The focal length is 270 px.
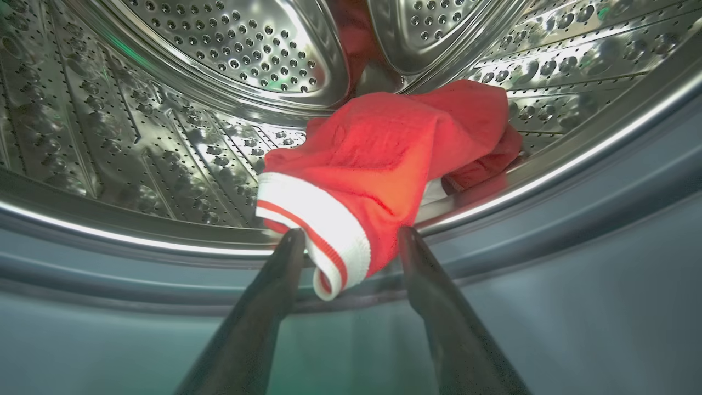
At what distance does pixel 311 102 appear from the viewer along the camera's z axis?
0.306 metres

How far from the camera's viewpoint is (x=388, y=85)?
29.4 cm
